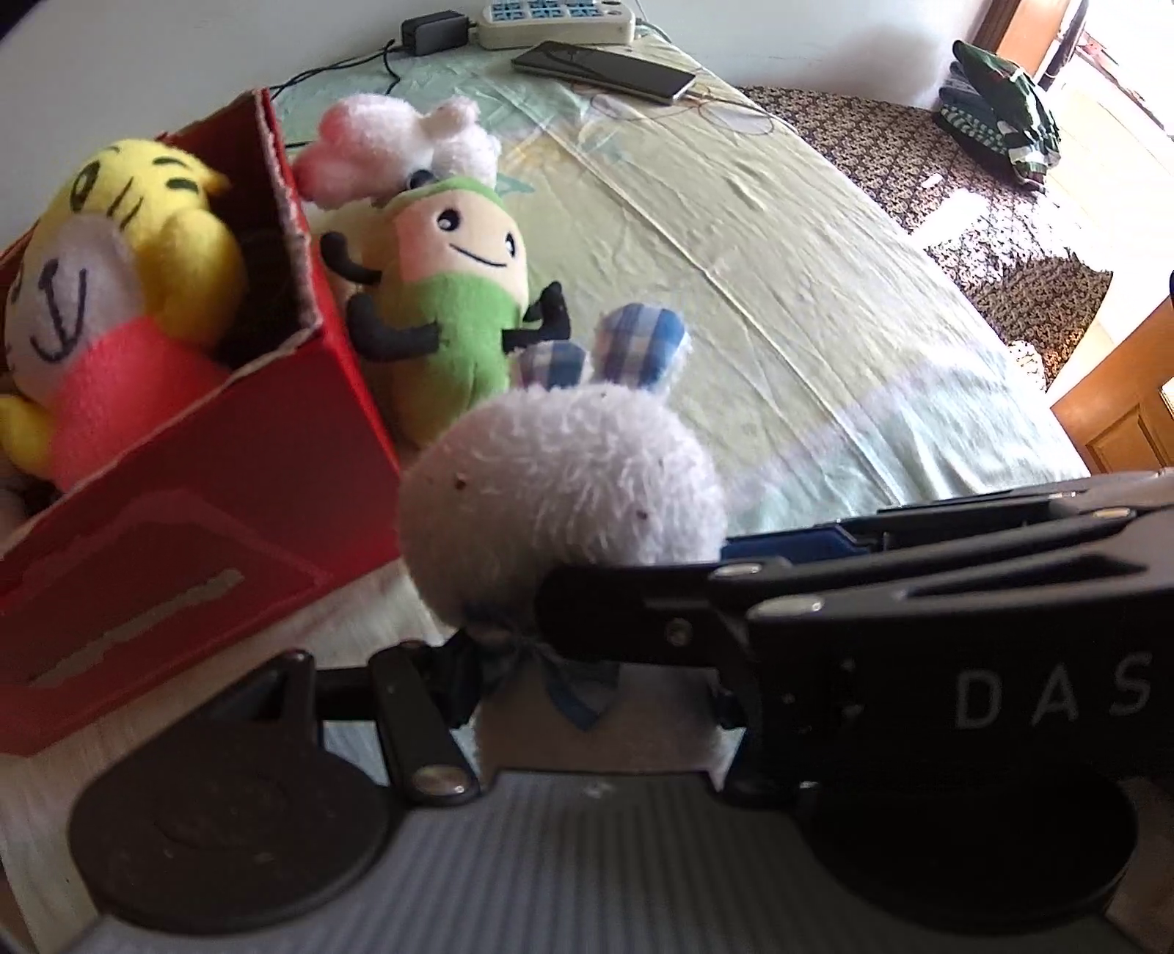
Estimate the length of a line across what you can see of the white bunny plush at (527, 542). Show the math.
Physical size ≈ 7.2 cm
Edge pixels: (402, 548), (726, 534)
Size in pixels = sqrt((726 - 402)^2 + (548 - 534)^2) = 324 px
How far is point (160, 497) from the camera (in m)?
0.10
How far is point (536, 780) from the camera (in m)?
0.06
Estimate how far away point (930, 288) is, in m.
0.33
